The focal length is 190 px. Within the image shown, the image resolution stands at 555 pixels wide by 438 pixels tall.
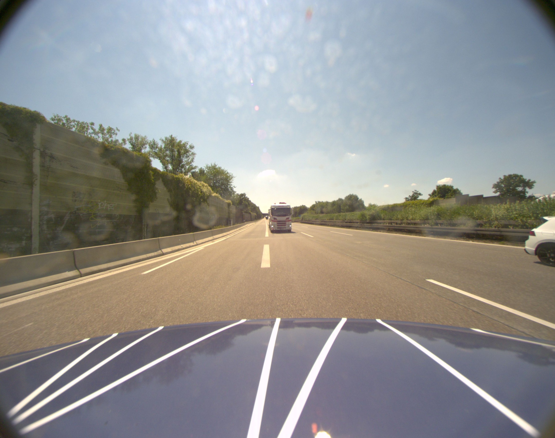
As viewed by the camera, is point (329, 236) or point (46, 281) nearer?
point (46, 281)

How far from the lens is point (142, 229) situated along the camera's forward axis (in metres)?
10.1

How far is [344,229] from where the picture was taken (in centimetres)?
2591

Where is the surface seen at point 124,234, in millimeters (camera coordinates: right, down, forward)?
(-7284, 637, 9198)

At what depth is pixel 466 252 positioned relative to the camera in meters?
8.17

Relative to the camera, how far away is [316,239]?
582 inches

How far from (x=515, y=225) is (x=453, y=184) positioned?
44.7 metres

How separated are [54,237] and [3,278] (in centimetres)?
287

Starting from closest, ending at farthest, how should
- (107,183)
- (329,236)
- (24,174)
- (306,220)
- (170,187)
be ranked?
(24,174) → (107,183) → (170,187) → (329,236) → (306,220)

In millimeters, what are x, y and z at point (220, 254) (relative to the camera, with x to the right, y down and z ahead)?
(-2970, 1682, 9943)

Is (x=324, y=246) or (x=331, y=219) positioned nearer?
(x=324, y=246)

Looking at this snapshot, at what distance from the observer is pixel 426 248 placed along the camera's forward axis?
9.37 meters

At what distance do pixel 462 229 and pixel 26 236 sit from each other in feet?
50.5

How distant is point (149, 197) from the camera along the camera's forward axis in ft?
34.8

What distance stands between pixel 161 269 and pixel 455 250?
459 inches

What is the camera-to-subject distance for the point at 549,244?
5.34 m

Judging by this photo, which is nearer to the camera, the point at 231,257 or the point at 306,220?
the point at 231,257

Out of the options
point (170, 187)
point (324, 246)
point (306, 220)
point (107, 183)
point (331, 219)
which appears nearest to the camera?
point (107, 183)

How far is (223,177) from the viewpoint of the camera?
4369 cm

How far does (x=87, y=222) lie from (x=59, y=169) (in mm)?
2048

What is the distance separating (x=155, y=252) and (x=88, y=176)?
3954 mm

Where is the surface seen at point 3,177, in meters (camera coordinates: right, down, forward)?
(-7.96, -1.26, 5.65)

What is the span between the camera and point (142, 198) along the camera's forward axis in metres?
10.0
